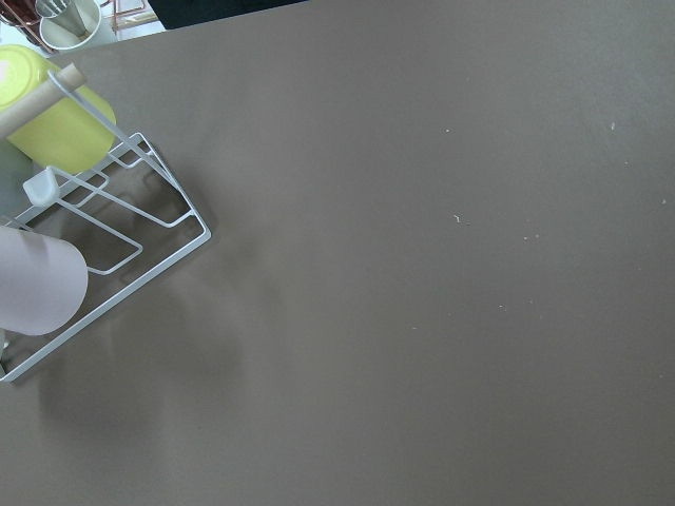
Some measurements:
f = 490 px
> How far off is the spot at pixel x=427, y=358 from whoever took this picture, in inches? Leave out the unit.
16.1
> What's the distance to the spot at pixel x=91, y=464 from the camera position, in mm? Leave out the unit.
417
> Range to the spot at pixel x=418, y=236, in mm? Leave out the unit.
436
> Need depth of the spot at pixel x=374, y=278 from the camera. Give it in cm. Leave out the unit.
43.1
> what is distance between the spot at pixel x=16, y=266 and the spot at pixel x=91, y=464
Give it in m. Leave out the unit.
0.199
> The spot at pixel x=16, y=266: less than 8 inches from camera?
nope
